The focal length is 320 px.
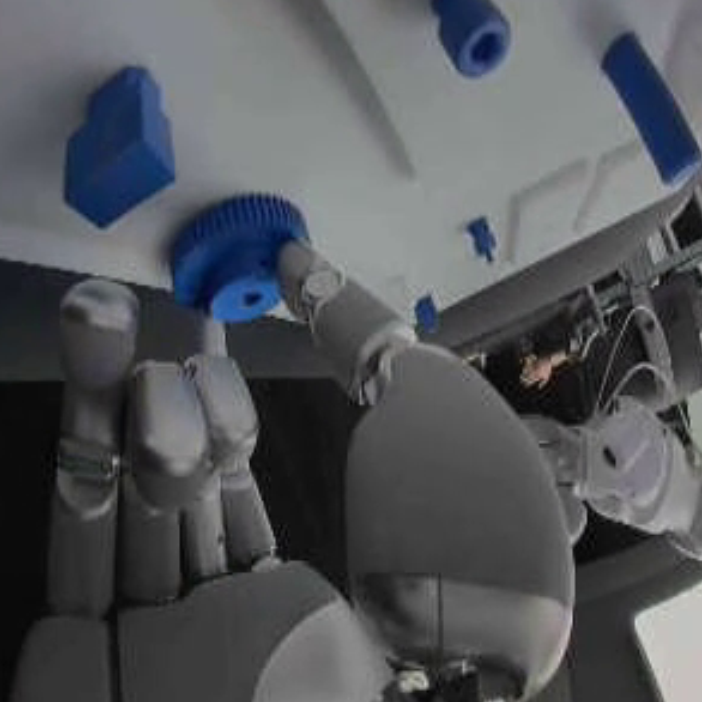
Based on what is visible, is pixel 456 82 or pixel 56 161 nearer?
pixel 56 161

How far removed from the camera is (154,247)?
0.351 ft

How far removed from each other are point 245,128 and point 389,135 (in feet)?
0.168

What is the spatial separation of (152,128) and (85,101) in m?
0.028

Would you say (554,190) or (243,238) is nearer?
(243,238)

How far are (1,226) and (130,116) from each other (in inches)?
2.65

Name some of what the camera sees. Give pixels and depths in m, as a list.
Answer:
- gear (238, 252): 0.108 m
- blue block (118, 149): 0.044 m

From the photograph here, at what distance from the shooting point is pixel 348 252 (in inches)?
6.88

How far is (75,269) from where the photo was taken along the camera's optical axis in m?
0.093

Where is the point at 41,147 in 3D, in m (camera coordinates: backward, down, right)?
(-0.051, -0.045, -0.076)

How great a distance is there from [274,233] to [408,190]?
0.067 metres

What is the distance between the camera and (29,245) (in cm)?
7.1

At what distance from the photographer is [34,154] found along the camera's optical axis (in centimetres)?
5.1

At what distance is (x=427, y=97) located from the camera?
8.4cm

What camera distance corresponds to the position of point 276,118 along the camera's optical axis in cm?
8.4

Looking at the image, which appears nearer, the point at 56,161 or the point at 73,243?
the point at 56,161

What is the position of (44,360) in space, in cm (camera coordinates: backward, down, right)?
(-13.4, 0.1, -18.0)

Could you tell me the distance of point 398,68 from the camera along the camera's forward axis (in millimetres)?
71
